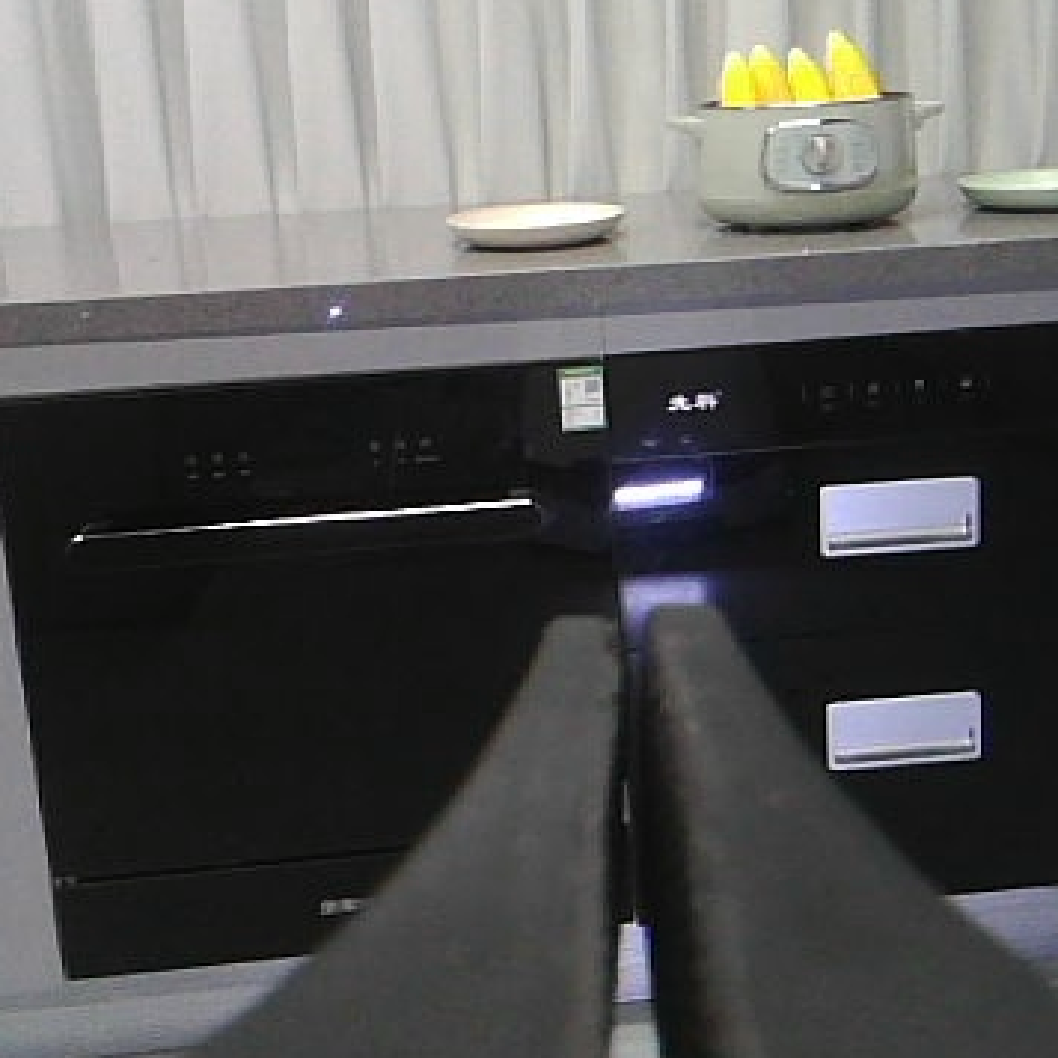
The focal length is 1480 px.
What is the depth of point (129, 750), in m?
1.452
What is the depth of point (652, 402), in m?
1.437
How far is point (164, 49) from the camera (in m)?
1.963
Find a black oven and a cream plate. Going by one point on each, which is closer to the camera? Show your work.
Black oven: pixel (286, 589), depth ≈ 143.5 cm
Cream plate: pixel (530, 224), depth ≈ 166.1 cm
Compare the depths: 143.5 < 166.1
Answer: black oven
